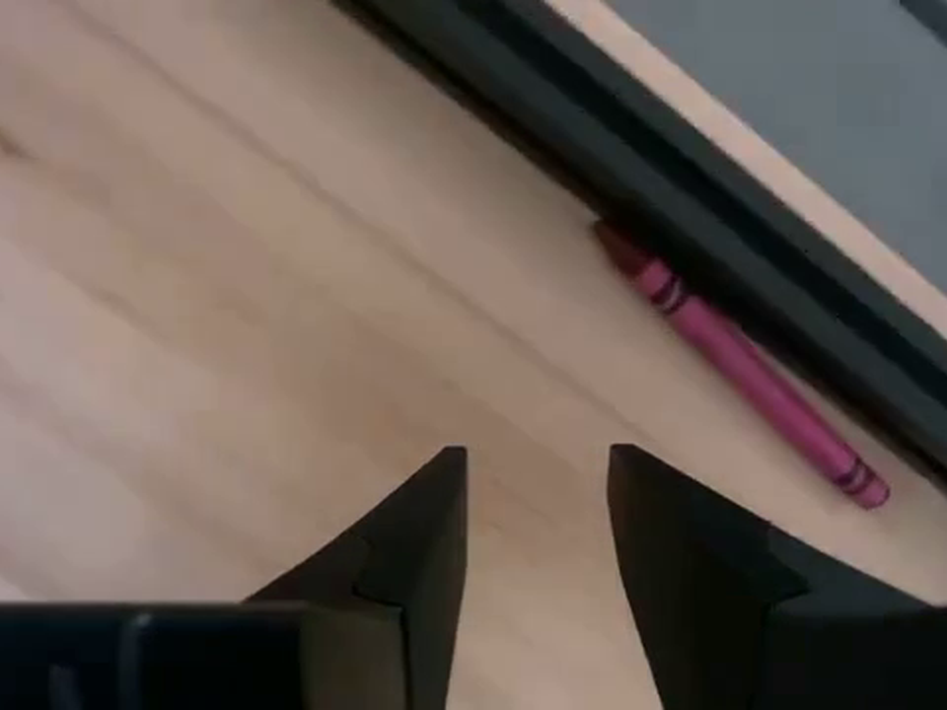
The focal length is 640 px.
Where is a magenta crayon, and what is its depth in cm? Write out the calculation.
Pixel: (748, 375)
Endpoints: (599, 221), (882, 504)
Span in pixels = √((882 − 599)² + (504 − 221)²) = 400 px
Physical span ≈ 9.8 cm
Distance from the camera = focal length × physical span / span in pixels = 640 × 9.8 / 400 = 15.7 cm
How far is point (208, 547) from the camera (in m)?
0.132
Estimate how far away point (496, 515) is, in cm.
14.2
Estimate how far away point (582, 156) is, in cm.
13.3
